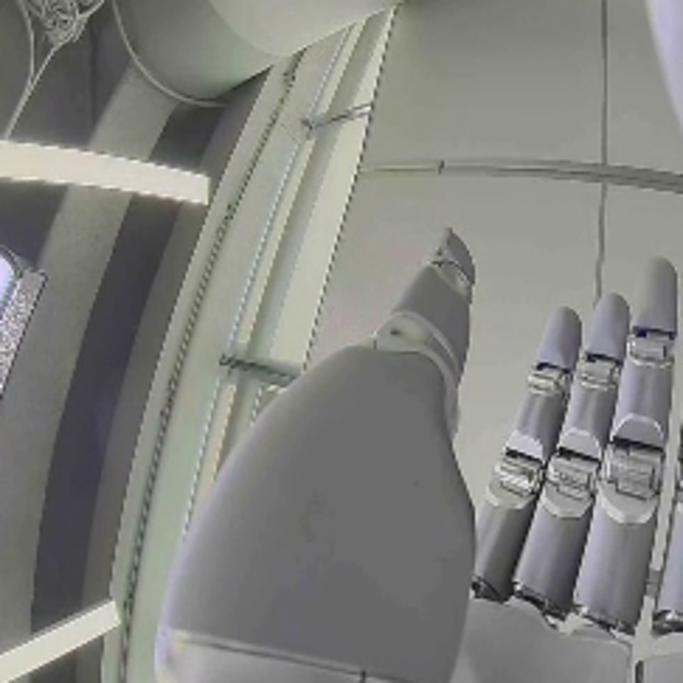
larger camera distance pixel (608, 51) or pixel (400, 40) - pixel (400, 40)
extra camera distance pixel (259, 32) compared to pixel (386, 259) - 0.8 ft
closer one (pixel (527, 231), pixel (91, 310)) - pixel (527, 231)
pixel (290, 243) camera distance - 6.0 ft
